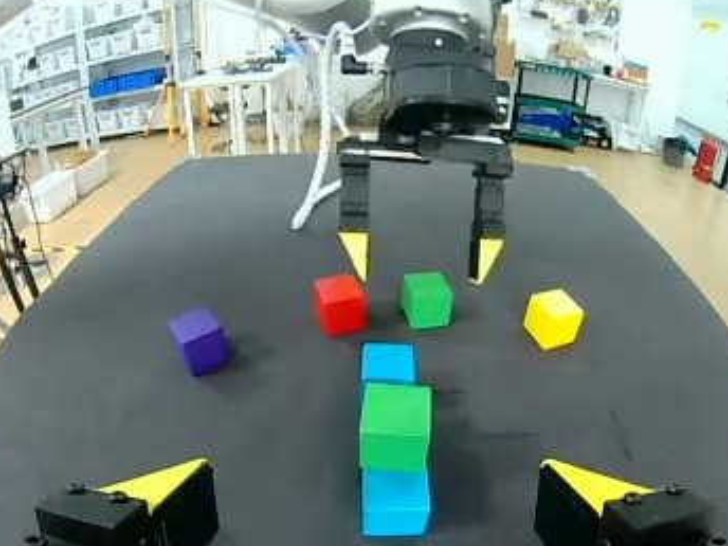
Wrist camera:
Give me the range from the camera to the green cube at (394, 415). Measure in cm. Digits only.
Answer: 19.0
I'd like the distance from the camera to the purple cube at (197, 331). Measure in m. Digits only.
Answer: 0.273
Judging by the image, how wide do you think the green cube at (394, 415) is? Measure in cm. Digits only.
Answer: 3.0
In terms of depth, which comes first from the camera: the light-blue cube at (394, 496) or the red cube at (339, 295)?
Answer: light-blue cube
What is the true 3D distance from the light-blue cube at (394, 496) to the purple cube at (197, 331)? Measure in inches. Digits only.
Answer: 6.6
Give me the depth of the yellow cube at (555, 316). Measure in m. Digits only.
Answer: 0.306
